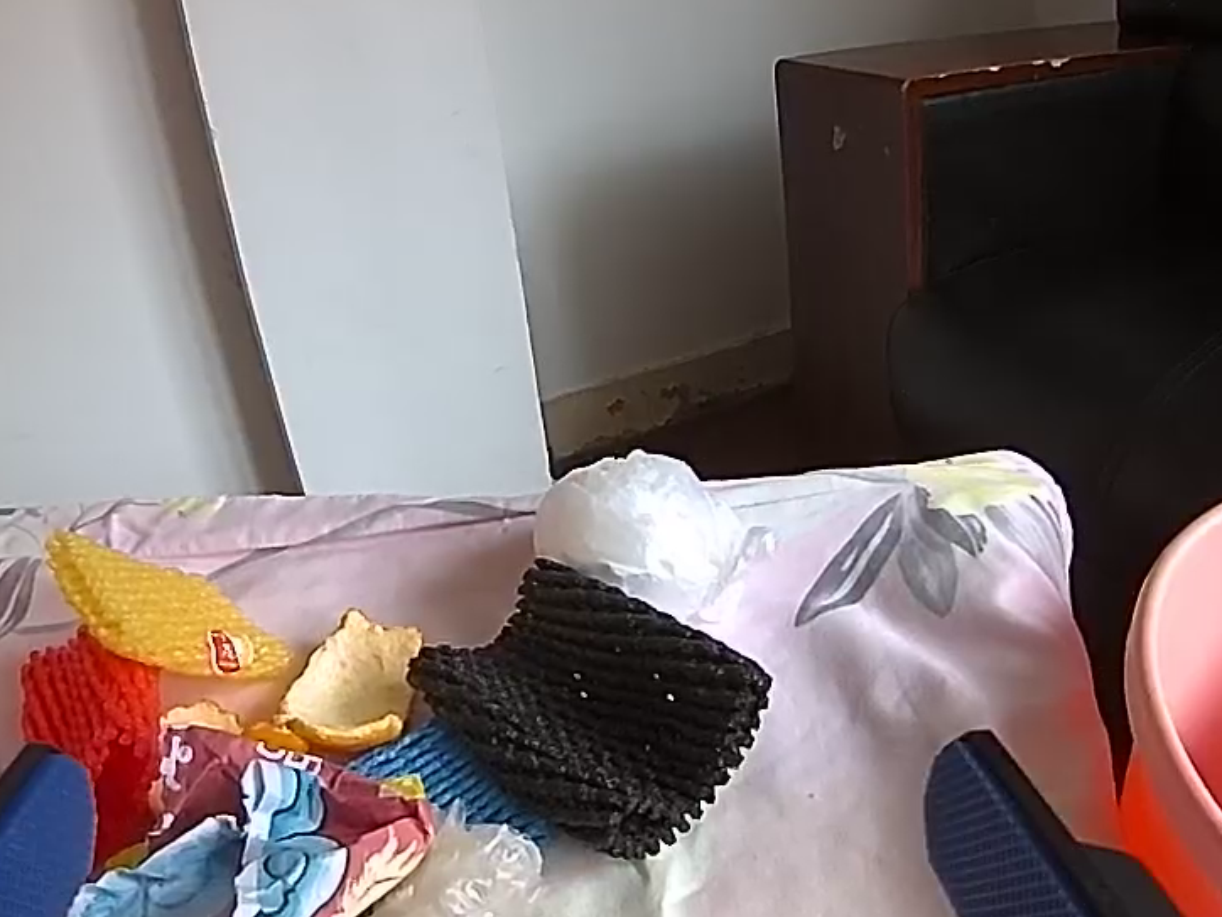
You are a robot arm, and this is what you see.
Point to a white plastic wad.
<642, 520>
